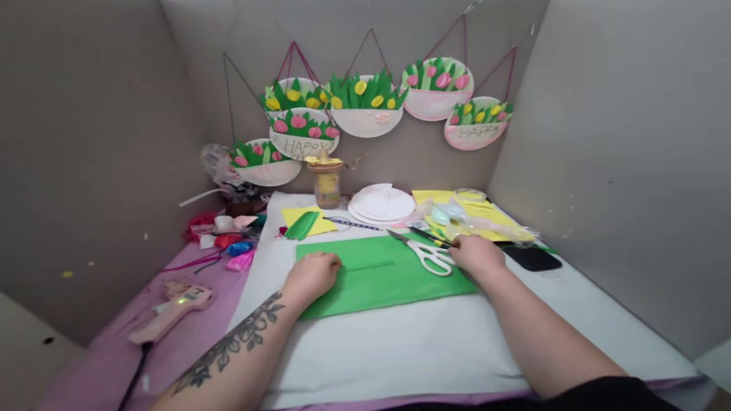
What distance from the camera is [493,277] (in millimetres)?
395

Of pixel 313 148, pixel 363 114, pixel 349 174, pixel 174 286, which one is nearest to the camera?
pixel 174 286

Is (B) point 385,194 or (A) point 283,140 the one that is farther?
(B) point 385,194

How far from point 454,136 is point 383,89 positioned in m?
0.242

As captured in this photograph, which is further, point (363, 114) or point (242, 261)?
point (363, 114)

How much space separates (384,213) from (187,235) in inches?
18.05

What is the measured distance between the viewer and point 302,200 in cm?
75.6

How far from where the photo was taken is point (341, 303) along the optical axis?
421 mm

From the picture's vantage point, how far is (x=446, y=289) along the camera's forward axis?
457 mm

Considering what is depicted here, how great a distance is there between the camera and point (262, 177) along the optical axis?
717 mm

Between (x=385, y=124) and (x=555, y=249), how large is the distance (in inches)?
20.42

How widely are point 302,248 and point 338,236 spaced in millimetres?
93

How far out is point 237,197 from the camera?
0.717 m

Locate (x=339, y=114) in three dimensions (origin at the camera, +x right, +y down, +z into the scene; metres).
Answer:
(-0.061, -0.277, 0.590)

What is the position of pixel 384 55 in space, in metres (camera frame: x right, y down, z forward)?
(0.041, -0.425, 0.548)

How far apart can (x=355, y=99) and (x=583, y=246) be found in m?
0.601

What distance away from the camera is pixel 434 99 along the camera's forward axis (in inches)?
24.02

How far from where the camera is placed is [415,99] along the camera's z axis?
61.1 cm

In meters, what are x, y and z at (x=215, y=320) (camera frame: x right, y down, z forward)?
(-0.221, 0.226, 0.390)

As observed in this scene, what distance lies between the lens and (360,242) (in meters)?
0.583

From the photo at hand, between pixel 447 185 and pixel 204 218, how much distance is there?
66.9 cm

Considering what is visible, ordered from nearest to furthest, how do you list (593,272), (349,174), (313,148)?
1. (593,272)
2. (313,148)
3. (349,174)

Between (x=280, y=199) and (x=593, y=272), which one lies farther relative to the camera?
(x=280, y=199)
